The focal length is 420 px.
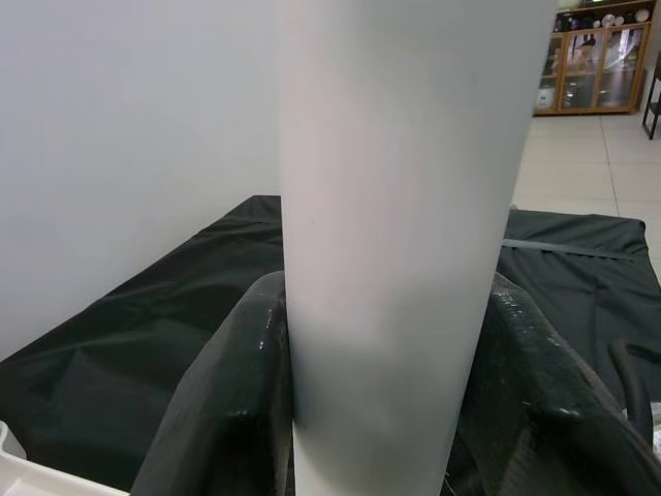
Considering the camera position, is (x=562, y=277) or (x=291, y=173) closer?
(x=291, y=173)

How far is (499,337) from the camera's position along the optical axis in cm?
6.5

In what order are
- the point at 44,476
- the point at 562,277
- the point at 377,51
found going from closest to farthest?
the point at 377,51, the point at 44,476, the point at 562,277

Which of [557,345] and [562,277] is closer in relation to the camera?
[557,345]

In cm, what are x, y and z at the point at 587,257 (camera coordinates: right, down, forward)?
(30.2, 1.1, 49.3)

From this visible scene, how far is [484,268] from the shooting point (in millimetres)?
61

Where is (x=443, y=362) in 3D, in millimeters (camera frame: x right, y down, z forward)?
(17, 18, 65)

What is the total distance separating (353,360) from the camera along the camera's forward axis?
0.210ft

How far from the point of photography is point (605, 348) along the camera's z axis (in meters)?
0.383

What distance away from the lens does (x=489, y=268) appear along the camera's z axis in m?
0.062

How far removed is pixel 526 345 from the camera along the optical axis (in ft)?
0.201

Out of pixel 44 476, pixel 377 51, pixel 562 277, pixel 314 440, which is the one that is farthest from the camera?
pixel 562 277

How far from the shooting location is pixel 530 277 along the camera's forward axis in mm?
483

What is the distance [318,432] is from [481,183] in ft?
0.164

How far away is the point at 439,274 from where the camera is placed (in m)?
0.058

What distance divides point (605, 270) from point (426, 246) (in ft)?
1.662

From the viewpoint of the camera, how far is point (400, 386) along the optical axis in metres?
0.065

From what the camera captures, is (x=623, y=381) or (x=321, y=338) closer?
(x=321, y=338)

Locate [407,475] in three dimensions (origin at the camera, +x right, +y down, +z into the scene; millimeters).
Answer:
(14, 41, 76)

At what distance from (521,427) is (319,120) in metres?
0.050

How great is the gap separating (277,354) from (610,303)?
47.0 cm
